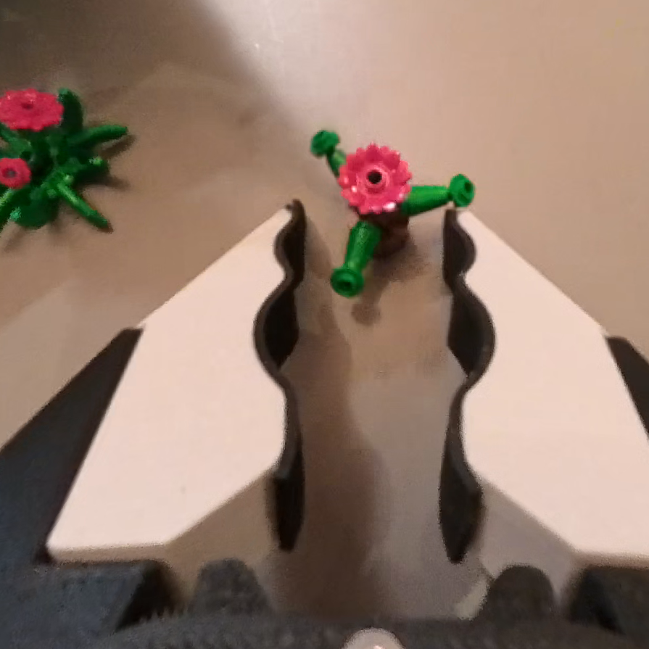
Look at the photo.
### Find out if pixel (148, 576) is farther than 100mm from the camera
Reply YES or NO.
NO

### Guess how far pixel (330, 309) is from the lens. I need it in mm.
153mm

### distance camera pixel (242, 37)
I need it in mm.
166mm

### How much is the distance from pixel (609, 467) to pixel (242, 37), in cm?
15.2cm

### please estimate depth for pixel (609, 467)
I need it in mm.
71mm

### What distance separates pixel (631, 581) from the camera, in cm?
6.1cm

